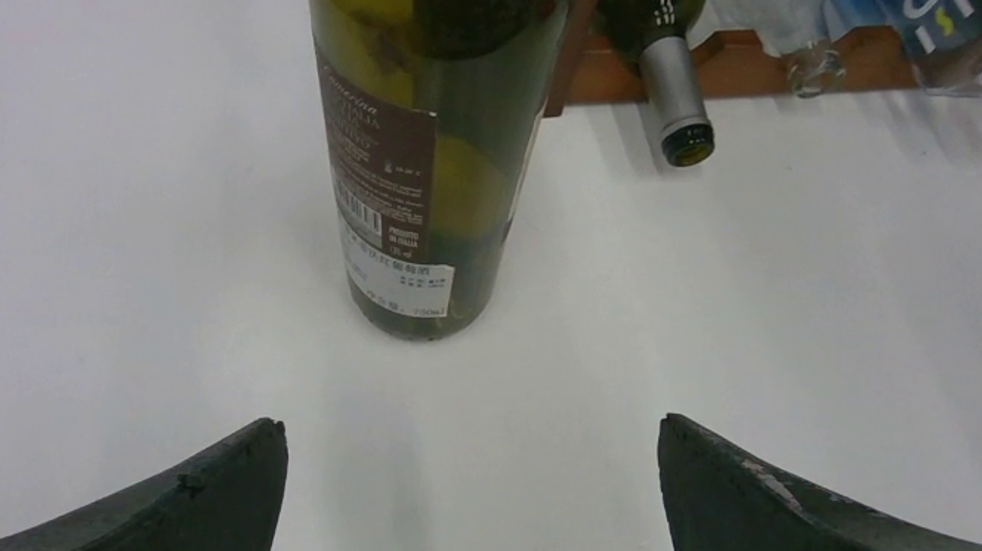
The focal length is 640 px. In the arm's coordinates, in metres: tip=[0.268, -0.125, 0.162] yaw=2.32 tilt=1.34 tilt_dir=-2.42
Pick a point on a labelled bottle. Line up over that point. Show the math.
Labelled bottle: at (979, 39)
Going straight down, the gripper lands at: (436, 539)
Gap right in the picture ≈ 0.293 m
Gap up in the picture ≈ 0.264 m
Picture right, in the arm's axes = (cos(yaw), sin(yaw)) = (cos(2.32), sin(2.32)) = (-0.681, 0.732)
Picture up, in the arm's axes = (-sin(yaw), cos(yaw)) = (-0.732, -0.681)
Move = gap right × picture right + gap up × picture up = 0.293 × (-0.681, 0.732) + 0.264 × (-0.732, -0.681) = (-0.393, 0.035) m
Target = tip + move = (0.268, -0.125) + (-0.393, 0.035) = (-0.125, -0.090) m
Length of the move = √((-0.393)² + 0.035²) = 0.395 m
Lined up before moving (within 0.02 m)? 0.395 ≥ 0.02, so no
